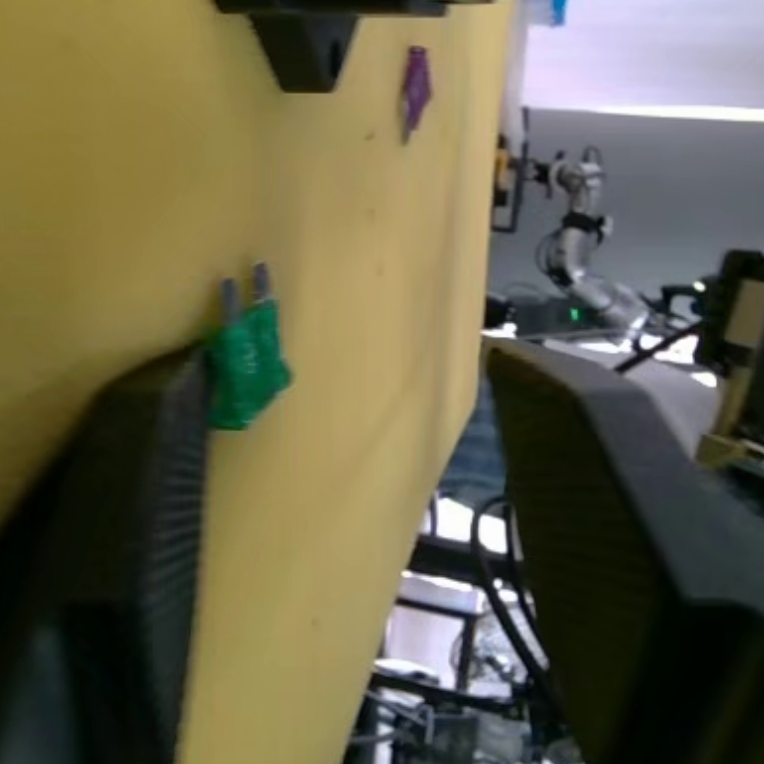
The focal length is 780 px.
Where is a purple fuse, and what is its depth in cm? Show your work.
Pixel: (419, 90)
Endpoints: (416, 46), (416, 129)
Apparent size = 129 - 46 = 83 px
Real size ~ 2.1 cm
Distance from the camera = focal length * real size / apparent size = 780 * 2.1 / 83 = 19.7 cm
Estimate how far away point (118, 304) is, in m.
0.08
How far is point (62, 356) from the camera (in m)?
0.07
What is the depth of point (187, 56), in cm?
8.4
